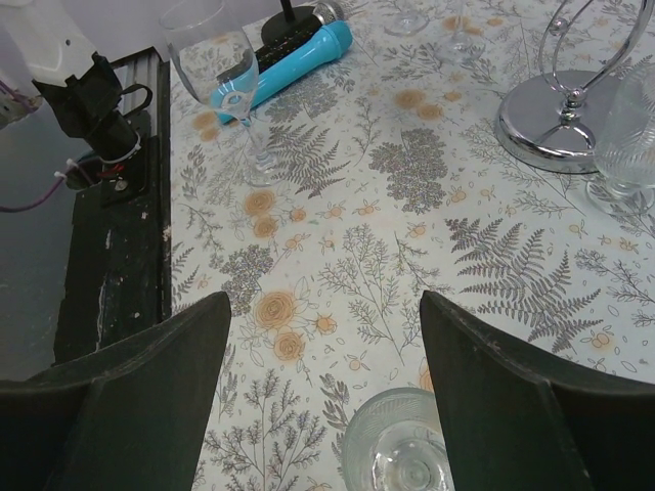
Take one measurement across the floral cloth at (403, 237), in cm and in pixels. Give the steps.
True size ≈ 44.3 cm
Opposite edges: (172, 264), (605, 215)
Apparent size = sqrt((605 - 172)^2 + (264 - 215)^2) = 436 px
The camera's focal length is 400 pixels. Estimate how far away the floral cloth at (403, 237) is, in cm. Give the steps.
Distance from the camera = focal length * true size / apparent size = 400 * 44.3 / 436 = 40.6 cm
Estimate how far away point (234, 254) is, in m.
0.442
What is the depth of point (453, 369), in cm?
11.2
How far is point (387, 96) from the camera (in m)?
0.535
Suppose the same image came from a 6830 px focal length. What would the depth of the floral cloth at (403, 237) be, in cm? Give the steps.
Distance from the camera = focal length * true size / apparent size = 6830 * 44.3 / 436 = 694.0 cm
